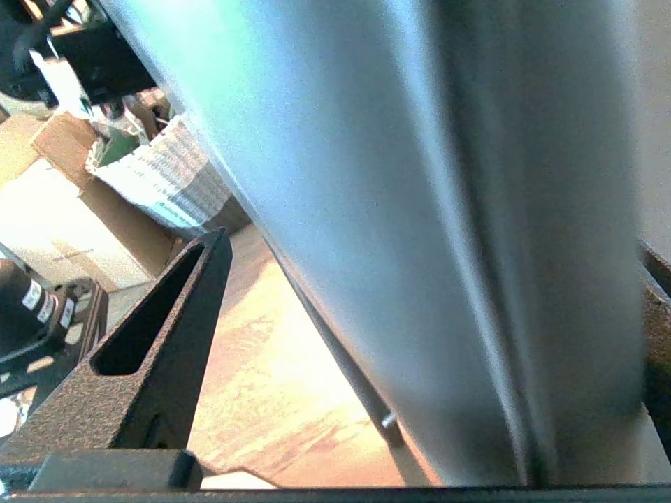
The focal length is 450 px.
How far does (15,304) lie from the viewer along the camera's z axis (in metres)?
0.45

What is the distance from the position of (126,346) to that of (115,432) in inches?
0.89

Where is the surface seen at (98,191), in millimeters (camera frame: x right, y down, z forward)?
(-548, -140, 1099)

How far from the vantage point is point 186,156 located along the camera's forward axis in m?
1.08

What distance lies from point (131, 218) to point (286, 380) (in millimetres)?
591

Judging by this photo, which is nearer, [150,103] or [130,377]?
[130,377]

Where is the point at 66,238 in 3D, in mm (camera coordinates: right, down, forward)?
(-626, -31, 1112)

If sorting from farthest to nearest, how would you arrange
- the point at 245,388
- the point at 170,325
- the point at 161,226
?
1. the point at 161,226
2. the point at 245,388
3. the point at 170,325

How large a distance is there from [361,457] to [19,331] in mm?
542

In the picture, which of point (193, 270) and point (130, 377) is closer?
point (130, 377)

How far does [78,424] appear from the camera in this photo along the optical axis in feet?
0.23

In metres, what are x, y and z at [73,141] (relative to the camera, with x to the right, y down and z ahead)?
(-0.590, -0.251, 1.074)

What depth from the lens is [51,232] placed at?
109.9 centimetres

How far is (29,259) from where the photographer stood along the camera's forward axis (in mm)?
1149

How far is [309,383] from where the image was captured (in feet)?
2.93

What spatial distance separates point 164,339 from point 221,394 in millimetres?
935

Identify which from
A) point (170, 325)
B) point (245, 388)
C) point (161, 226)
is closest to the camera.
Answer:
point (170, 325)

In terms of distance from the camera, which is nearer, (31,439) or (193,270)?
(31,439)

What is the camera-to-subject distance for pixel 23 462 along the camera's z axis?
2.58 inches

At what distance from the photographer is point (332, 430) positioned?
0.81 m

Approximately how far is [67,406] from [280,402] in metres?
0.86

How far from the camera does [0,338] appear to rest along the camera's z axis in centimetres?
44.7

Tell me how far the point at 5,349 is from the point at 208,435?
1.725 feet
